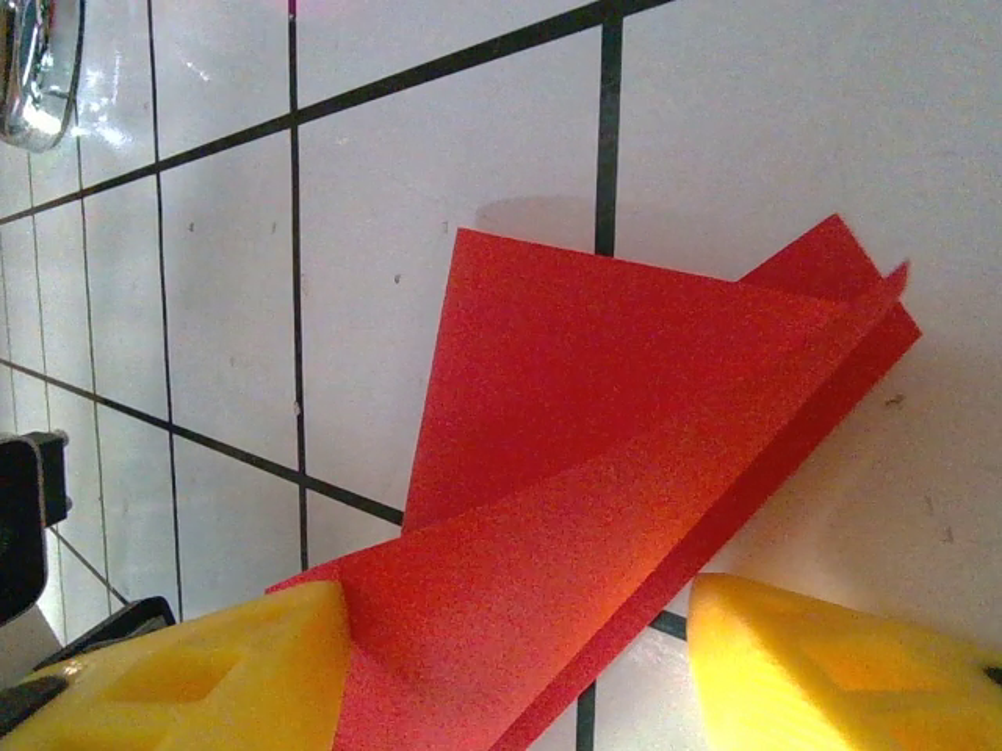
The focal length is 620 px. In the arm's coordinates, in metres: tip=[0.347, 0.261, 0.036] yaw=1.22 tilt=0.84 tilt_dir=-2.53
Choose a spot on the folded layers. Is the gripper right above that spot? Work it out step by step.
Folded layers: pixel (627, 407)
Spot straight below the gripper: (514, 610)
Offset right in the image ≈ 0.011 m
Offset up in the image ≈ 0.029 m
Image right, in the arm's axes = (cos(yaw), sin(yaw)) = (cos(1.22), sin(1.22)) = (0.344, 0.939)
Image up, in the arm's axes = (-sin(yaw), cos(yaw)) = (-0.939, 0.344)
Move = offset right × image right + offset up × image up = 0.011 × (0.344, 0.939) + 0.029 × (-0.939, 0.344) = (-0.023, 0.020) m
Goal = tip + move = (0.347, 0.261) + (-0.023, 0.020) = (0.324, 0.281) m
Distance to move = √((-0.023)² + 0.020²) = 0.030 m
Lined up (within 0.02 m)? 0.030 ≥ 0.02, so no
